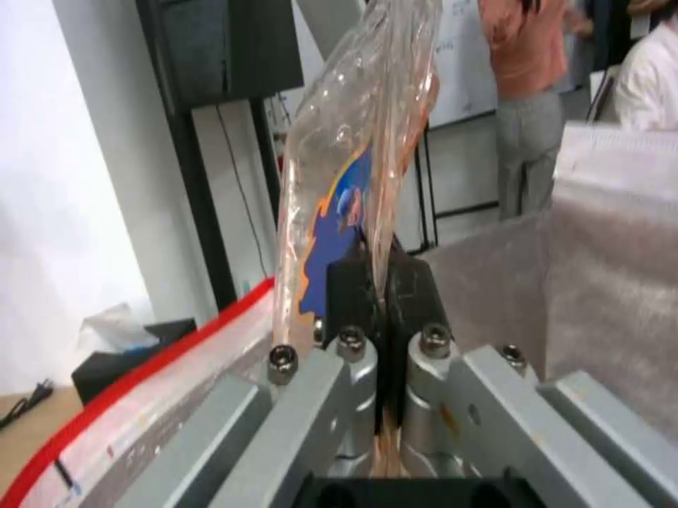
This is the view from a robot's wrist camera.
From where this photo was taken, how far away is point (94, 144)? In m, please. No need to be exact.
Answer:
0.65 m.
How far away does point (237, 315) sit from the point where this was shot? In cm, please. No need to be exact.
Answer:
22 cm.
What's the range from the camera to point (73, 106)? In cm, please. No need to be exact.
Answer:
63 cm.
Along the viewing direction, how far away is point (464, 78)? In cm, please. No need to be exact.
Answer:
241 cm.
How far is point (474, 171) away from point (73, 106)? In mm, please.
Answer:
2556 mm.
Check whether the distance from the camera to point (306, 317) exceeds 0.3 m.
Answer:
No.
